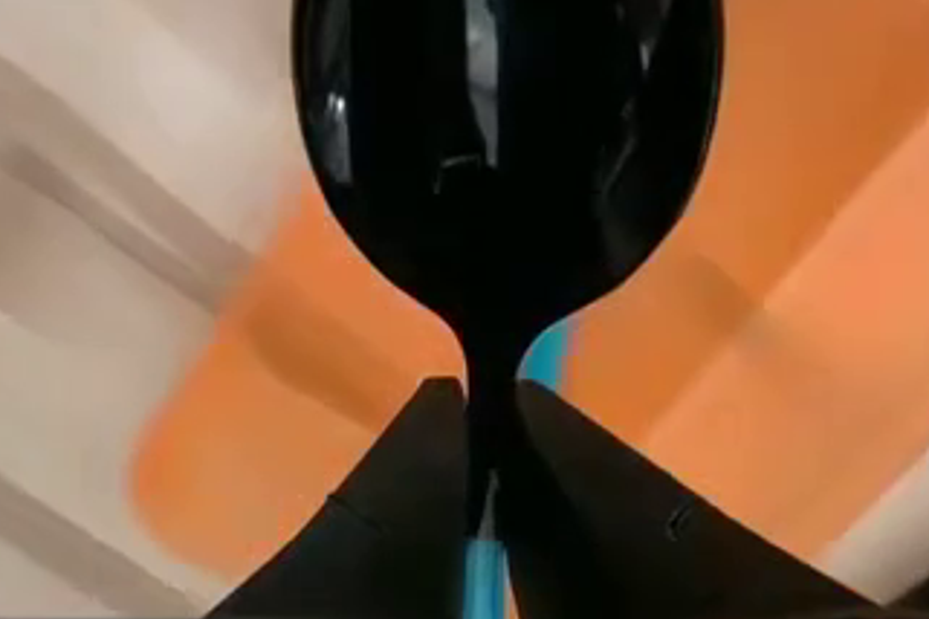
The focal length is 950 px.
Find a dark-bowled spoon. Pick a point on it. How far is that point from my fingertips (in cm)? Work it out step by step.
Where the fingertips would meet: at (503, 426), depth ≈ 10.9 cm
Dark-bowled spoon: at (510, 44), depth ≈ 9.1 cm
Forward = object depth − fingertip depth = 9.1 − 10.9 = -1.8 cm
Right of the fingertips ≈ -0.1 cm
Down from the fingertips ≈ -4.0 cm
Distance = √(forward² + right² + down²) = √((-1.8)² + (-0.1)² + (-4.0)²) = 4.4 cm
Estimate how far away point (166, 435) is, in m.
0.261
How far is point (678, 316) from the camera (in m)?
0.242
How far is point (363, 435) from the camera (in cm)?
25.9
